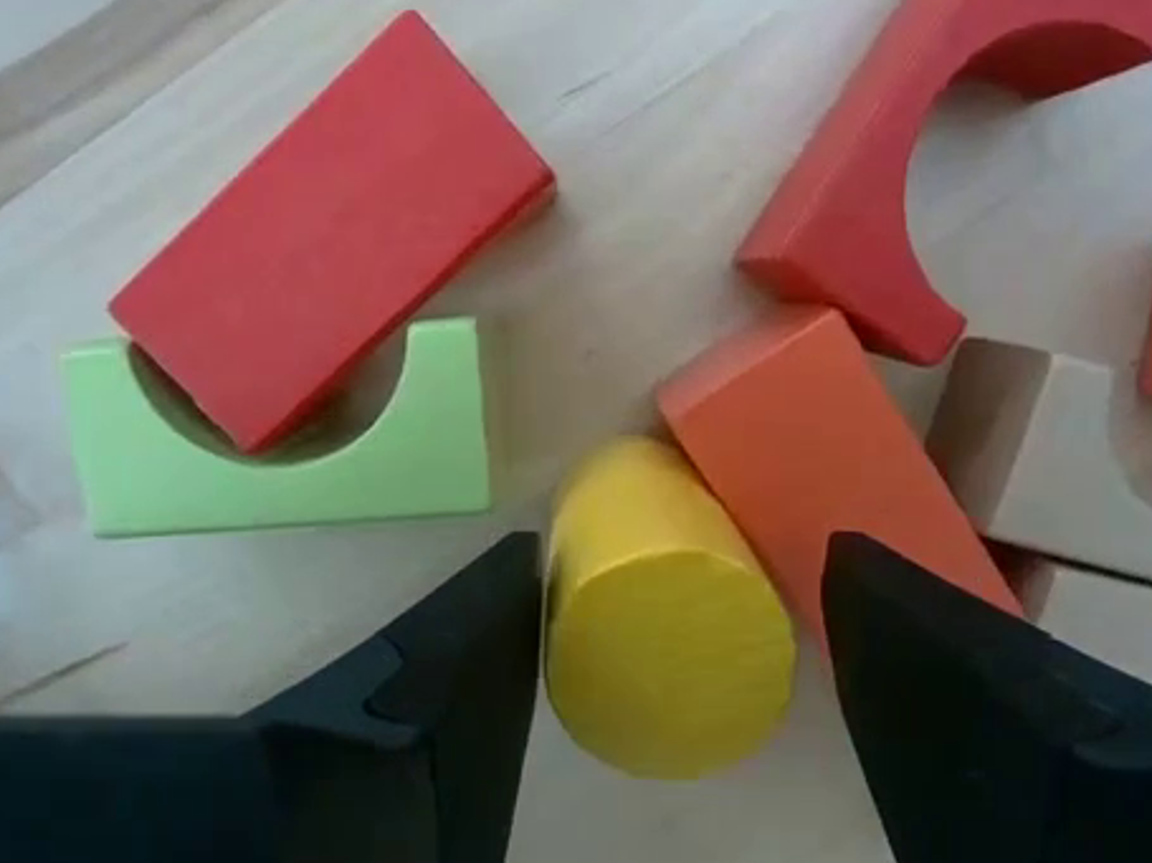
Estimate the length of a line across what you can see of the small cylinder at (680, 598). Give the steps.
Physical size ≈ 2.8 cm
Opposite edges: (545, 674), (755, 558)
Size in pixels = √((755 − 545)² + (674 − 558)²) = 240 px
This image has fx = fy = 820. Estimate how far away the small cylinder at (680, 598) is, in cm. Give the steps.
Distance from the camera = focal length × physical size ÷ size in pixels = 820 × 2.8 ÷ 240 = 9.6 cm
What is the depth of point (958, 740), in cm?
7.2
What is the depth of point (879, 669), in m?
0.09
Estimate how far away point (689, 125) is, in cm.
13.9
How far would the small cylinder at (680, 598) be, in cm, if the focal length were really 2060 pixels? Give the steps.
Distance from the camera = focal length × physical size ÷ size in pixels = 2060 × 2.8 ÷ 240 = 24.0 cm
